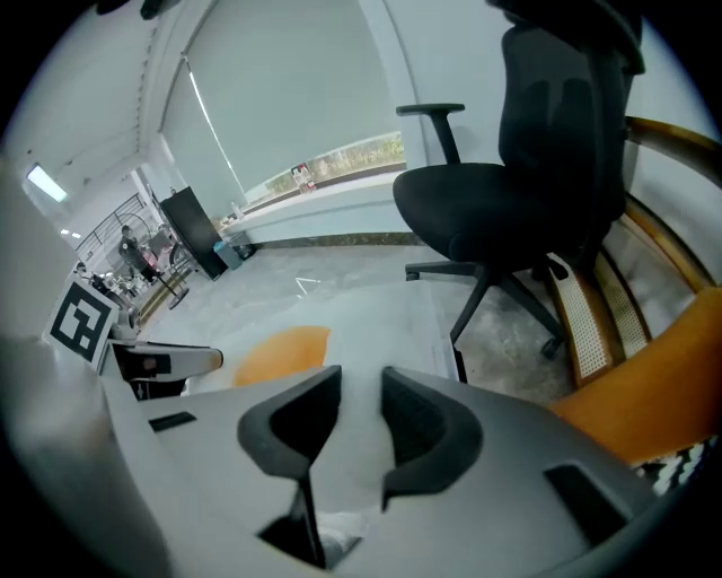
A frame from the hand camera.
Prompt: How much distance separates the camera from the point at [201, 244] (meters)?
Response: Looks like 1.54 m.

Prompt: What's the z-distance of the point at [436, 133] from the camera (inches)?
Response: It's about 21 in away.

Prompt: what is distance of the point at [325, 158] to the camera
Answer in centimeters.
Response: About 106 cm.

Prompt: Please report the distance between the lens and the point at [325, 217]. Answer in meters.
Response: I'd say 1.08 m.

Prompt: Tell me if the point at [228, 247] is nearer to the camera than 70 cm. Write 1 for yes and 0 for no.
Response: 0

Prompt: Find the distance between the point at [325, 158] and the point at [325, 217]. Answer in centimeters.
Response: 46 cm

